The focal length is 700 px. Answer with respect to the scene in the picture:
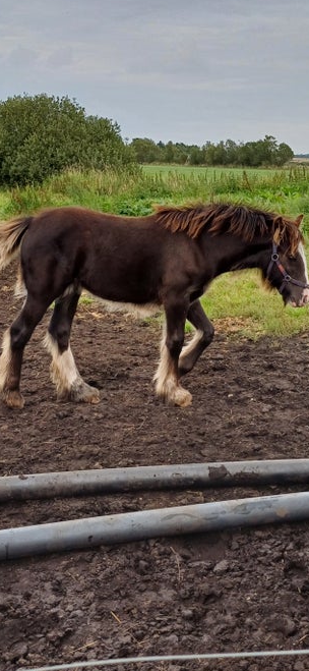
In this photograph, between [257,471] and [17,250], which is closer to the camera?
[257,471]

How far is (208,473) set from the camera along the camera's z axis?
3.89 m

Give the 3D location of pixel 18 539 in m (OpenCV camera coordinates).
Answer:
(-0.62, 0.93, 3.22)

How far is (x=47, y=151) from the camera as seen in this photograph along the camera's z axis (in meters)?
28.0

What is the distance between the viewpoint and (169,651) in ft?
8.87

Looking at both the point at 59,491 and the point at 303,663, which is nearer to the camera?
the point at 303,663

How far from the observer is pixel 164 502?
3.86 meters

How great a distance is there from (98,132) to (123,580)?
2780 cm

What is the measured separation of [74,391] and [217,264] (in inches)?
59.2

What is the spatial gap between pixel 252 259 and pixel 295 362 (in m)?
1.33

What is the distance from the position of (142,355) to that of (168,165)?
30458 mm

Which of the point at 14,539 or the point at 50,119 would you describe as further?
the point at 50,119

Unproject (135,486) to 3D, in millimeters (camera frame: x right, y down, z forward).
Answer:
(-103, 821, 3849)

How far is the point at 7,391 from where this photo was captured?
18.0 ft

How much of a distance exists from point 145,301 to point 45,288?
0.83 meters

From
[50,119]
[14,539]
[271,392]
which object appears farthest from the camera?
[50,119]

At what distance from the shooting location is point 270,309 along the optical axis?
27.5 ft

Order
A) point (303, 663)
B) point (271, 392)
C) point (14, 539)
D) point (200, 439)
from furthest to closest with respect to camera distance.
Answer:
point (271, 392) > point (200, 439) > point (14, 539) > point (303, 663)

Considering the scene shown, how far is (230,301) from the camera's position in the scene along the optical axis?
8797 mm

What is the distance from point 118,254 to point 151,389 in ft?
3.91

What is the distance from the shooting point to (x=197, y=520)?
335 cm

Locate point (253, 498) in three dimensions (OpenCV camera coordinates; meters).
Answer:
(0.49, 0.81, 3.49)

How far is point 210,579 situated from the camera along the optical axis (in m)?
3.17
